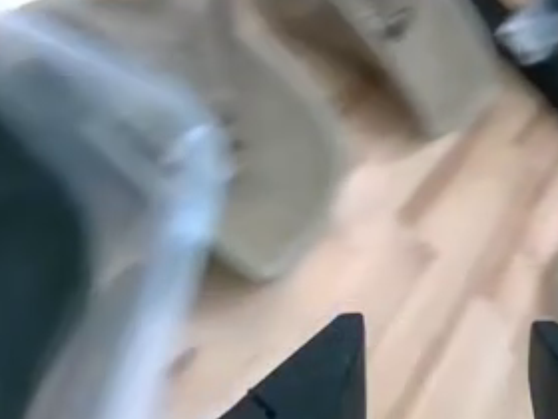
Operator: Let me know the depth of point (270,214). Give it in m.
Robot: 0.431 metres
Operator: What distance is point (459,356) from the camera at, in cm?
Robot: 44.5 centimetres
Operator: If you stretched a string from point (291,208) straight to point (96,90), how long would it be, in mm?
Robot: 209 millimetres
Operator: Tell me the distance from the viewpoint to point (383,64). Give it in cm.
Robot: 50.9 centimetres
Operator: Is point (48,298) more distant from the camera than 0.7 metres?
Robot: no
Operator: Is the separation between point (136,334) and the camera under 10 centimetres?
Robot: no
